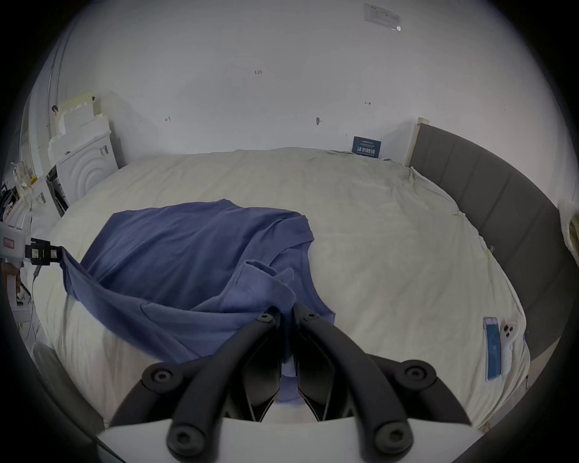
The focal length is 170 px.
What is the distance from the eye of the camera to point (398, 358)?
0.175m

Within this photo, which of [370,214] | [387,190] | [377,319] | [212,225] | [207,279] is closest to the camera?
[377,319]

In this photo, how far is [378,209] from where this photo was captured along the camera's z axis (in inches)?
17.30

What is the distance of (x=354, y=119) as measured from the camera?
2.602ft

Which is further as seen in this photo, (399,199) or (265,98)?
(265,98)

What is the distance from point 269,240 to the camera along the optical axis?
0.317 metres

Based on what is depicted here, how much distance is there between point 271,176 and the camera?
1.890ft

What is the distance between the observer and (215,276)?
0.270 meters

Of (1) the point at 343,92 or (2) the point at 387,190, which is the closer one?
(2) the point at 387,190

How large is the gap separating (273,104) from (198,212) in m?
0.771

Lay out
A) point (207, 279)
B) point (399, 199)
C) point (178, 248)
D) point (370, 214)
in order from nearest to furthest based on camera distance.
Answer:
1. point (207, 279)
2. point (178, 248)
3. point (370, 214)
4. point (399, 199)

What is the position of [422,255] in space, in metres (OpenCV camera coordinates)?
(0.304, 0.054, 0.313)

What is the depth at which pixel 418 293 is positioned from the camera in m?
0.250

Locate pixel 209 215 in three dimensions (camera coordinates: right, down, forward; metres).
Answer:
(-0.195, -0.040, 0.383)

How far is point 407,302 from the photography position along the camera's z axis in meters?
0.241

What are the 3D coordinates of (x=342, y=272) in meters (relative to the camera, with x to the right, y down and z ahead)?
(0.095, 0.072, 0.295)

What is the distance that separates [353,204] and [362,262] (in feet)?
0.657

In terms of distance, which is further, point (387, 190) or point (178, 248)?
point (387, 190)

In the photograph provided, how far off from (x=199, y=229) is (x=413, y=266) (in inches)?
18.51

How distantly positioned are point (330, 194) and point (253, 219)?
25.8 cm

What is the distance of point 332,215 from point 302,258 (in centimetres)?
16.3

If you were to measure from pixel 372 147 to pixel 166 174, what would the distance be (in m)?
1.127

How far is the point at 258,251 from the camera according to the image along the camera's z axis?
0.986 ft
